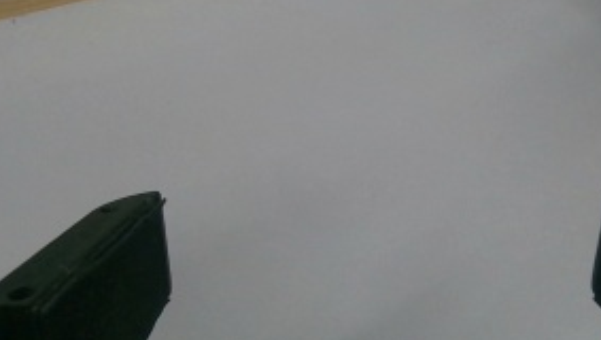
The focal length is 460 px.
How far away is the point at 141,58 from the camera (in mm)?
289

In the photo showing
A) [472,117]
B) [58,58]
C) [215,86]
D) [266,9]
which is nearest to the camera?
[472,117]

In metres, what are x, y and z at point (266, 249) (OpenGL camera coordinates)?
(-0.013, -0.031, -0.180)

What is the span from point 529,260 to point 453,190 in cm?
4.4

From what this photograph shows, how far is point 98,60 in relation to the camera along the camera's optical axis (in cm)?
28.7

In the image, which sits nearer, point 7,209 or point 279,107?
point 7,209

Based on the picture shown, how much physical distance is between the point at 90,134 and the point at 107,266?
181 millimetres

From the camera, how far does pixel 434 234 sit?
0.597 ft

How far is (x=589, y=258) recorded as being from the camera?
6.73 inches

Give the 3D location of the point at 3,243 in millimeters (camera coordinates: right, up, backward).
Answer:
(-116, -29, -187)

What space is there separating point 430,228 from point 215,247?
0.086 metres

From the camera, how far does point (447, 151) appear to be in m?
0.219

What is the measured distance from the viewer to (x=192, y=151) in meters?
0.224

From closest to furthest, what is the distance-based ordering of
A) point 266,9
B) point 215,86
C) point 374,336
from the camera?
point 374,336, point 215,86, point 266,9

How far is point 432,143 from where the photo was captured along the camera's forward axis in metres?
0.224

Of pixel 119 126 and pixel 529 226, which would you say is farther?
pixel 119 126

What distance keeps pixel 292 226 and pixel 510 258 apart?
8.7 centimetres

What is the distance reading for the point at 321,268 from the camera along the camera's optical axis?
0.172m

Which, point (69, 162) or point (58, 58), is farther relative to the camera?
point (58, 58)

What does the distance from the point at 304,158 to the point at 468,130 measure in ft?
0.280

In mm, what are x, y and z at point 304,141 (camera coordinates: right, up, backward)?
(2, 14, -227)

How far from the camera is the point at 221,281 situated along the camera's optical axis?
170 millimetres

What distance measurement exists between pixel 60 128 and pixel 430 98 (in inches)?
7.58
